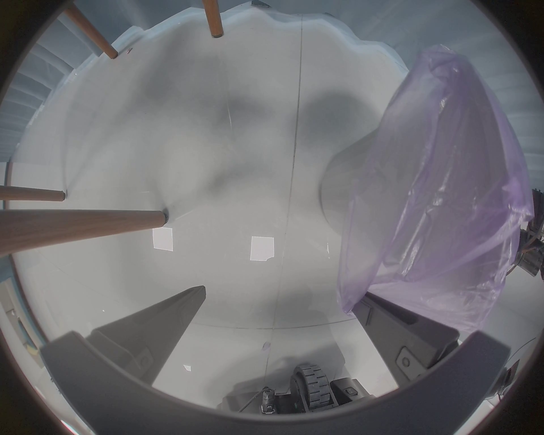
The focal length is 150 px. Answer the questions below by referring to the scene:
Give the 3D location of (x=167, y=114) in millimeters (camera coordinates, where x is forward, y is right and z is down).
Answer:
(194, -189, -186)

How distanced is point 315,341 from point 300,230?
303mm

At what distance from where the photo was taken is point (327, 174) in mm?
244

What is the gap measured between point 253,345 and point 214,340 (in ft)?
0.294

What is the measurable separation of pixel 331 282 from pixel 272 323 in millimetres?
152

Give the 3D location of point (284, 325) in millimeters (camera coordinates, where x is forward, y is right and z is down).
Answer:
(276, 27, 234)

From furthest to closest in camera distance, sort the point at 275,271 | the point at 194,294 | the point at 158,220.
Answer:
the point at 275,271 > the point at 158,220 > the point at 194,294

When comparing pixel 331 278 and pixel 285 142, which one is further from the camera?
pixel 331 278

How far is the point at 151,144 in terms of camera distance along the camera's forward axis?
198 millimetres

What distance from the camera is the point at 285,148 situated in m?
0.232

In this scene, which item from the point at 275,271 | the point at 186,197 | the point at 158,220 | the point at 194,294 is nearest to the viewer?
the point at 194,294

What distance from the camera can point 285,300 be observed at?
0.877ft

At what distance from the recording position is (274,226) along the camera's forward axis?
0.810 feet

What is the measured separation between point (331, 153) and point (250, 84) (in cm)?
19.5

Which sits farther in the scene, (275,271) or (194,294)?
(275,271)

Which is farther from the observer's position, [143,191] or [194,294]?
[143,191]

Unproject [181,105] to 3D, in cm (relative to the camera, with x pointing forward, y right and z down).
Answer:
(19.6, -16.2, -20.0)

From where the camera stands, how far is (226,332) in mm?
260

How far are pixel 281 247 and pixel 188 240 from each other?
16.1cm

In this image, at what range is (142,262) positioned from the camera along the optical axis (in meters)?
0.219

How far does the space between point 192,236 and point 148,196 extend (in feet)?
0.362

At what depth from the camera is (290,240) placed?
0.253m

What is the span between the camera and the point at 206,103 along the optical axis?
0.202 metres
